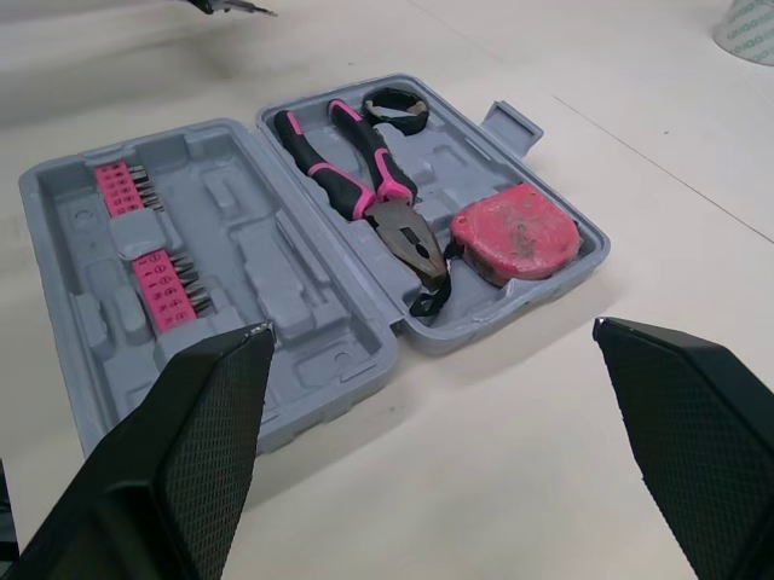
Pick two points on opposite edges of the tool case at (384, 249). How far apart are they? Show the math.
Actual size ~ 24.8 cm
Opposite edges: (54, 332), (568, 204)
Size in pixels = sqrt((568 - 54)**2 + (332 - 204)**2) = 530 px
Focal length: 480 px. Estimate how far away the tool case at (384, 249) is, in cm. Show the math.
Depth = focal length * actual size / size in pixels = 480 * 24.8 / 530 = 22.5 cm
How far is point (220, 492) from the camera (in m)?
0.071
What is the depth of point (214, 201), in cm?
25.3
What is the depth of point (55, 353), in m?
0.201
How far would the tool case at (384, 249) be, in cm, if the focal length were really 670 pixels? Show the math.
Depth = focal length * actual size / size in pixels = 670 * 24.8 / 530 = 31.4 cm
